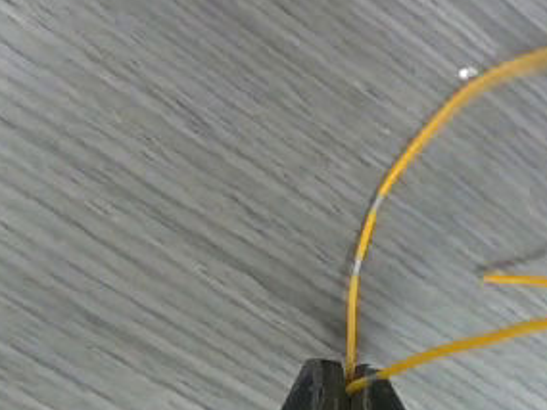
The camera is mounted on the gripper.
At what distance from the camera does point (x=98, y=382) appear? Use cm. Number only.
15.7
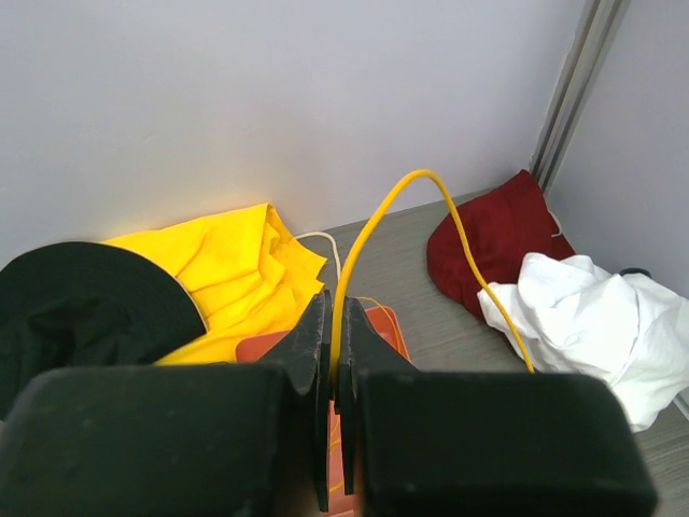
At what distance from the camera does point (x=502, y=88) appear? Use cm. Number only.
53.0
